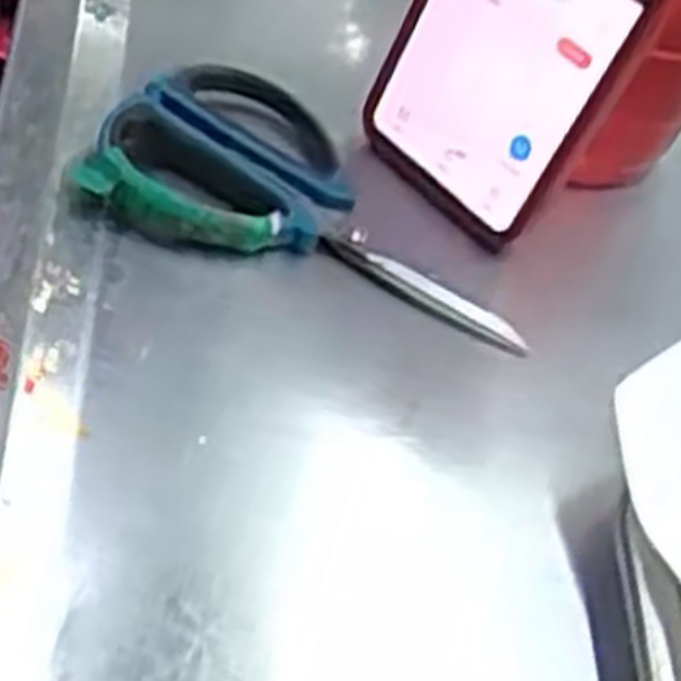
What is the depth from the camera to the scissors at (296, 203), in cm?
43.8
